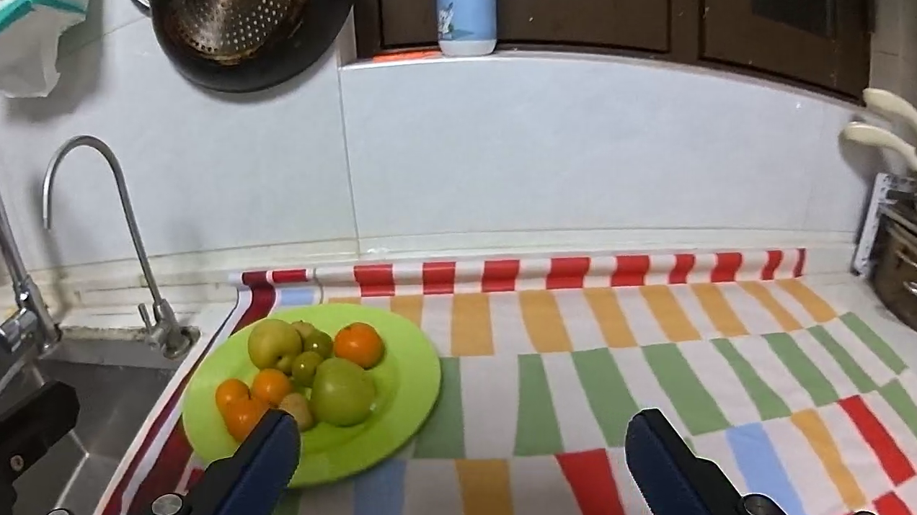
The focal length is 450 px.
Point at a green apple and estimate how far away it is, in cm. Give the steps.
Location: (342, 386)
Edges: (313, 383), (373, 402)
Apparent size = sqrt((373 - 313)**2 + (402 - 383)**2) = 63 px
Actual size ~ 4.5 cm
Distance from the camera = focal length * actual size / apparent size = 450 * 4.5 / 63 = 32.1 cm
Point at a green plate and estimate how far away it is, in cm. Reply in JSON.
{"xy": [406, 376], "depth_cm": 35.2}
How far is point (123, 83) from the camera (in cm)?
36.4
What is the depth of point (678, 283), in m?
0.487
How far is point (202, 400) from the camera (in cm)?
31.6
